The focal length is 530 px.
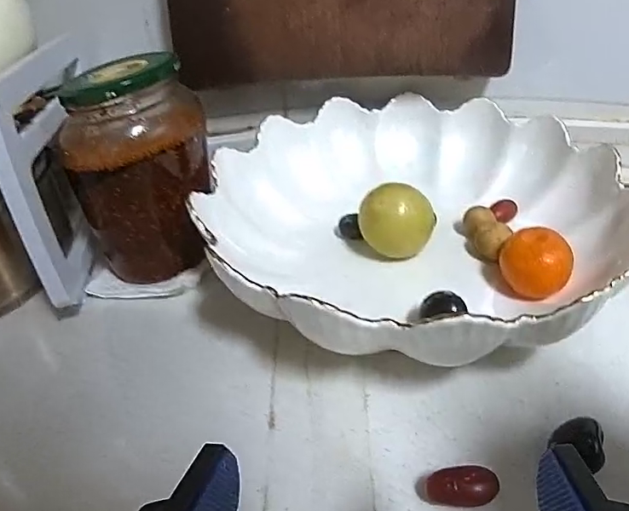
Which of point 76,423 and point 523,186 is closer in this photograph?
point 76,423

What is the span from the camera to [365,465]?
0.755ft

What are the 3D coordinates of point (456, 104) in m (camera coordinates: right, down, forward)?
(0.122, -0.137, 0.443)

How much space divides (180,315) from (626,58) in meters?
0.44

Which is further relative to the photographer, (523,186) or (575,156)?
(523,186)

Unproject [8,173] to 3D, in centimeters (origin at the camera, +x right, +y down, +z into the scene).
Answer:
(-18.1, -5.2, 26.9)

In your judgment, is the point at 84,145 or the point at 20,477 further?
the point at 84,145

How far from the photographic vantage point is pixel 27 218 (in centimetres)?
28.8

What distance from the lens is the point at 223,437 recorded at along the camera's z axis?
25.2cm

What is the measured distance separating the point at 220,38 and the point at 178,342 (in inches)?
9.22

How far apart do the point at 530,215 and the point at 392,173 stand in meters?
0.12

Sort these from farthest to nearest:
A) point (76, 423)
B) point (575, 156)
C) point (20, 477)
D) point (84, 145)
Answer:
point (575, 156), point (84, 145), point (76, 423), point (20, 477)

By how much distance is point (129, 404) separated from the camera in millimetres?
276

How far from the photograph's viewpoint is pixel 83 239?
1.208 ft

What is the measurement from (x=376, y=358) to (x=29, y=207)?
228 millimetres

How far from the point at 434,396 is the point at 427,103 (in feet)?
0.87

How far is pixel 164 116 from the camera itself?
0.31 metres

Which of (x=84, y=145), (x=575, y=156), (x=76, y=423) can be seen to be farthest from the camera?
(x=575, y=156)

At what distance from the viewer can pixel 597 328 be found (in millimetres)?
283

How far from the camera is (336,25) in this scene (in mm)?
378

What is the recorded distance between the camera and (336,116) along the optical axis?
1.385 feet

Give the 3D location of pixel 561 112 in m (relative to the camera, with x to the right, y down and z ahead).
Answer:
(0.227, -0.141, 0.444)

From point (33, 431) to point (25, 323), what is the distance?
0.11 m
